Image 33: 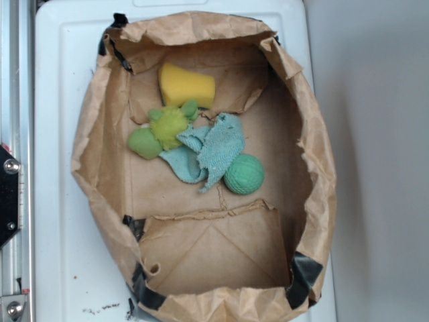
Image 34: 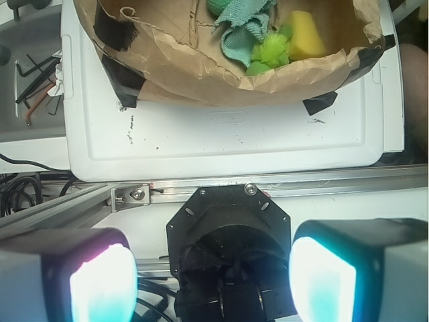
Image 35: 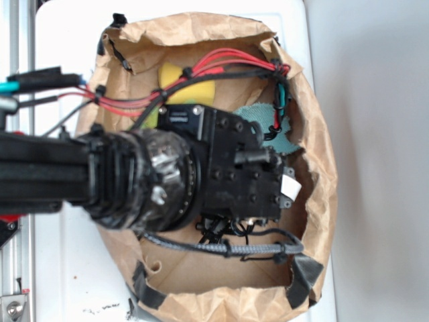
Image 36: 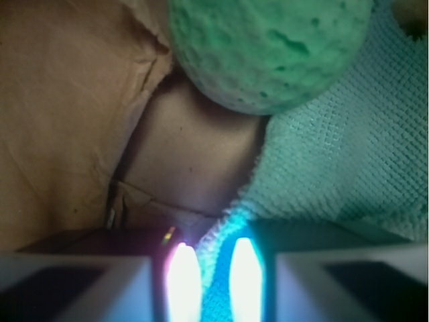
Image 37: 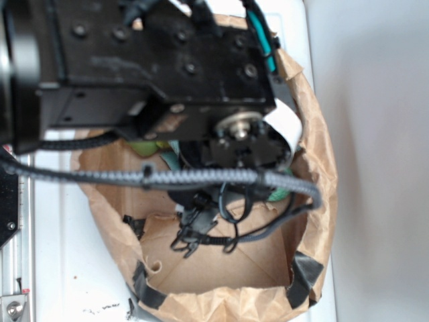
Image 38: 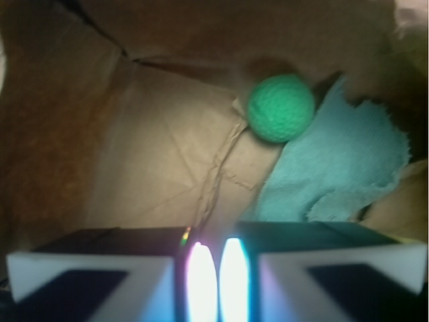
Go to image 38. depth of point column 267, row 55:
5 in.
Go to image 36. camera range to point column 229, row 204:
3 in.
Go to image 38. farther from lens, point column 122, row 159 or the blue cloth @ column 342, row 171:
Point column 122, row 159.
